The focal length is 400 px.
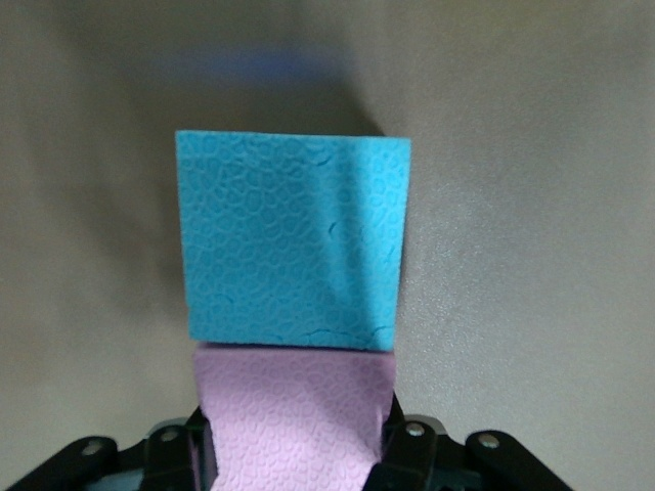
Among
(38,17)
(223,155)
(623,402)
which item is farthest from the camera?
(623,402)

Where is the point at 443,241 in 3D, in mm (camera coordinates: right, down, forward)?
(48, -2, 168)

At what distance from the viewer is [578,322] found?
0.176 meters

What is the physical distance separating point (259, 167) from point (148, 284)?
0.347 ft

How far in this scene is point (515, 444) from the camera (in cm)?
10.5

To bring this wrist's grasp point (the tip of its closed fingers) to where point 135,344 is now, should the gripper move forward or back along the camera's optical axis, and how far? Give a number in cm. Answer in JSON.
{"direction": "forward", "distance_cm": 2.2}

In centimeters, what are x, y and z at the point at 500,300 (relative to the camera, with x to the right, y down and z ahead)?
(7.5, 2.3, 17.4)

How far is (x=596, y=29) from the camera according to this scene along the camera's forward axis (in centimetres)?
14.4

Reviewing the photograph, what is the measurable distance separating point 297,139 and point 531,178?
0.108 metres

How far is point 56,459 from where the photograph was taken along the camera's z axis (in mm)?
101

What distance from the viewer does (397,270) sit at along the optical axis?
0.355ft

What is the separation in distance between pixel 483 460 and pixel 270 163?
93mm

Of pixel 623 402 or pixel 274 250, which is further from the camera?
pixel 623 402

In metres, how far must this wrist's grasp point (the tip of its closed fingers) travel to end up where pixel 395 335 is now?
0.048

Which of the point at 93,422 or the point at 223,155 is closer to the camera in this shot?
the point at 223,155

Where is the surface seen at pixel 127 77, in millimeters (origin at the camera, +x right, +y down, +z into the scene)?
(-80, -67, 155)

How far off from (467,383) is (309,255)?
122mm

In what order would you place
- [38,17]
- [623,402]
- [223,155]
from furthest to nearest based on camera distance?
1. [623,402]
2. [38,17]
3. [223,155]

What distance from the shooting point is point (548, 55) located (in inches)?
5.80

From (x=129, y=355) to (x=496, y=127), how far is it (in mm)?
192

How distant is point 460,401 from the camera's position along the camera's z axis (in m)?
0.189

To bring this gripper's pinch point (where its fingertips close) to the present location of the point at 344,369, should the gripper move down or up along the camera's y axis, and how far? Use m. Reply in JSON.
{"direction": "up", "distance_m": 0.024}

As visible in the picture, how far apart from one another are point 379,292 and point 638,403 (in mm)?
165

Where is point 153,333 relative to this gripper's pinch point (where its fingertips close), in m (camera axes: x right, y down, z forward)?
(-0.072, -0.019, 0.020)

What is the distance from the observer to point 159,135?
161mm

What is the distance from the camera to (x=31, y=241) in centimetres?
17.4

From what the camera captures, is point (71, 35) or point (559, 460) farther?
point (559, 460)
